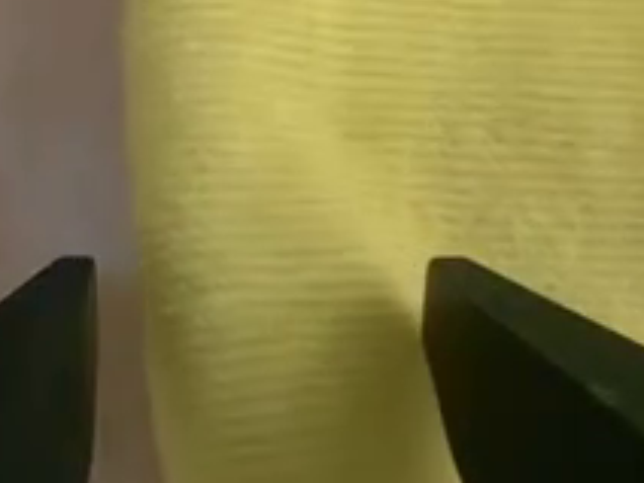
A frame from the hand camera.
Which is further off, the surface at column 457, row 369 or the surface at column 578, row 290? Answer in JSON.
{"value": "surface at column 578, row 290"}
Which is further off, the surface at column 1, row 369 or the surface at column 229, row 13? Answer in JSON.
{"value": "surface at column 229, row 13"}
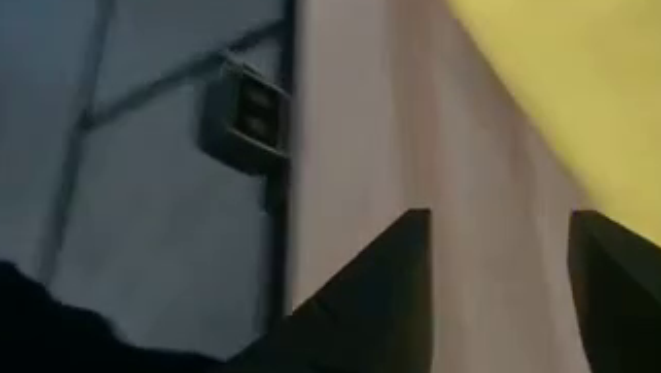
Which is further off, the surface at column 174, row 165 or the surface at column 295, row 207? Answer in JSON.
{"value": "surface at column 174, row 165"}
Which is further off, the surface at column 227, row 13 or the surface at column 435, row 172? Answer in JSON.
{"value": "surface at column 227, row 13"}
